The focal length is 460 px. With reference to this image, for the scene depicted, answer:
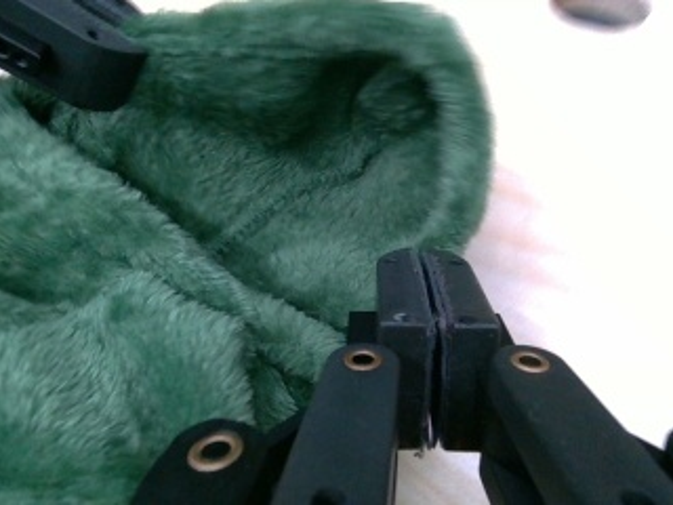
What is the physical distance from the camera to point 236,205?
15.3 centimetres

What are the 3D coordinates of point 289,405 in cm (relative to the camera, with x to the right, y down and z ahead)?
(-1.1, 3.5, 10.7)

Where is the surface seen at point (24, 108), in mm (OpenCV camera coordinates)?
(-96, -45, 149)

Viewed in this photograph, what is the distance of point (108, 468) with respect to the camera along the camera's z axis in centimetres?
9.7

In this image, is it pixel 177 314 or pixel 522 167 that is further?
pixel 522 167

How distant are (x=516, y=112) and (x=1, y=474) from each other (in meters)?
0.20

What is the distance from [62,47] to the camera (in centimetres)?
9.6

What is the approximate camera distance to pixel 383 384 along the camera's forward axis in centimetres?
6.2

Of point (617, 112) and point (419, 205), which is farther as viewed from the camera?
point (617, 112)

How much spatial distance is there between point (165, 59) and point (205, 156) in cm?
3.9

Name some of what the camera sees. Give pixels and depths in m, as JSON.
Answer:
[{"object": "fleece", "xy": [141, 261], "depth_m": 0.131}]

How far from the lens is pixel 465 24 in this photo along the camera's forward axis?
232mm

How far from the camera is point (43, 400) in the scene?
101mm

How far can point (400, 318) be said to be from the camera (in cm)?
7.3

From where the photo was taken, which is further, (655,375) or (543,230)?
(543,230)

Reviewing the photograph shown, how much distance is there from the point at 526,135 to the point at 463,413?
14.6 cm

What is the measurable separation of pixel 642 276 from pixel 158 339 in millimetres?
148

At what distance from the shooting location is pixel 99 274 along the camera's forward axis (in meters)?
0.13
